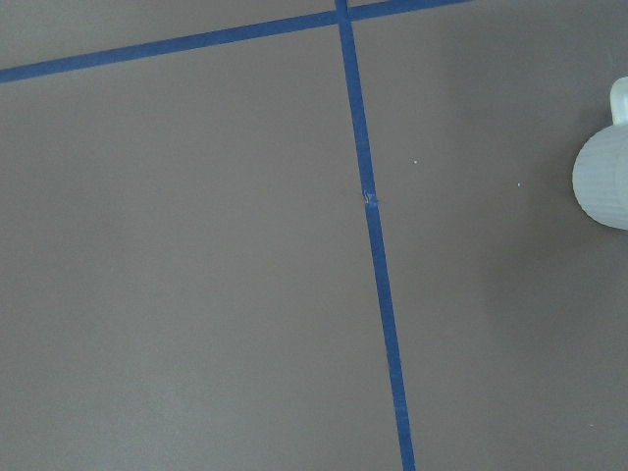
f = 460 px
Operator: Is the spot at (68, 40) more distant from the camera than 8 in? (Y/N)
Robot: Y
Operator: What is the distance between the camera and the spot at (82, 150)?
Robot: 13.6 in
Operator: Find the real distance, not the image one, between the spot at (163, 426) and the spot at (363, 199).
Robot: 9.4 in
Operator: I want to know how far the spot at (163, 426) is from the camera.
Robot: 14.3 in
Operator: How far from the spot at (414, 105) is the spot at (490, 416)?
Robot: 9.7 in
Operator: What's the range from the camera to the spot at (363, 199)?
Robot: 13.6 in
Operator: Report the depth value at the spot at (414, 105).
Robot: 13.3 in
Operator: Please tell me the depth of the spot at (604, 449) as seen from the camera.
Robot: 14.1 in
